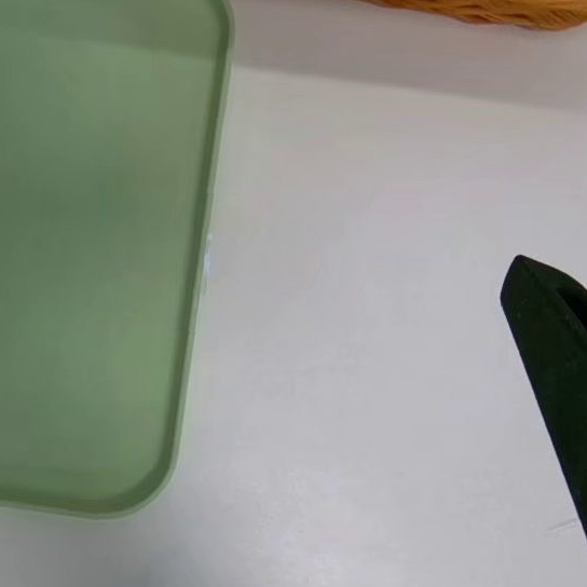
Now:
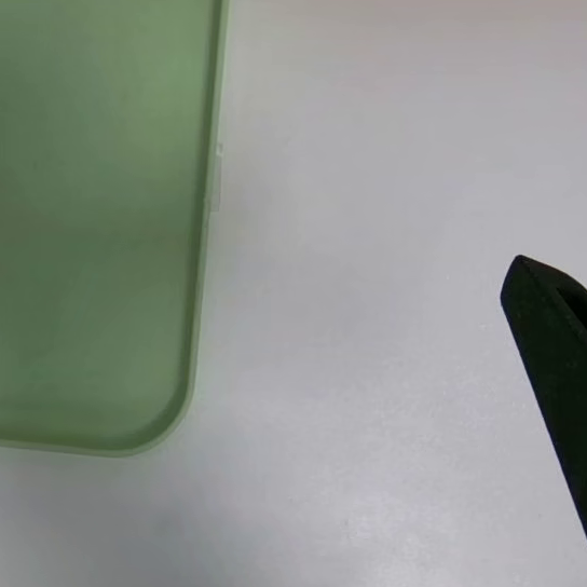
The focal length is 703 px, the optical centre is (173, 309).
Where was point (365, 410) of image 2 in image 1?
[328, 482]
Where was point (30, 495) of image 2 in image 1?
[18, 550]
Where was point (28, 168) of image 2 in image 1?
[30, 244]
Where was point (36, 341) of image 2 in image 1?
[30, 406]
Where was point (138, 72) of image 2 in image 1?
[137, 161]
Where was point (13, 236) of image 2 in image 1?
[13, 307]
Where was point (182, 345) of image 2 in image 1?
[166, 416]
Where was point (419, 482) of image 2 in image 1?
[372, 549]
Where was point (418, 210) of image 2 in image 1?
[383, 303]
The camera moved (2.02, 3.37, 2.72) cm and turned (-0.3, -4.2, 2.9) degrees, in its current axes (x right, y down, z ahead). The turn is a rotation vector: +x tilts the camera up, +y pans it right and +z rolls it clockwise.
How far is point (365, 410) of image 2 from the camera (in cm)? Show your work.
Same point in image 1: (328, 482)
Lens distortion: small
With the camera's turn undone = (328, 482) rotated by (0.3, 4.2, -2.9) degrees = (391, 472)
Shift in y = 472 - 410 = 62 px
Pixels from centre = 472 - 309 = 163 px
Depth = (focal length * move down - pixels from centre * move ahead) / shift = (703 * 3.37 - 163 * 2.72) / 62 = (2369.11 - 443.36) / 62 = 1925.75 / 62 = 31.1 cm
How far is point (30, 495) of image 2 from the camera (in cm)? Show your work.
Same point in image 1: (18, 550)
Lens distortion: small
With the camera's turn undone = (18, 550) rotated by (0.3, 4.2, -2.9) degrees = (84, 549)
Shift in x = 84 - 30 = 54 px
Pixels from centre = 84 - 173 = -89 px
Depth = (focal length * move right - pixels from centre * move ahead) / shift = (703 * 2.02 - (-89) * 2.72) / 54 = (1420.06 - (-242.08)) / 54 = 1662.14 / 54 = 30.8 cm
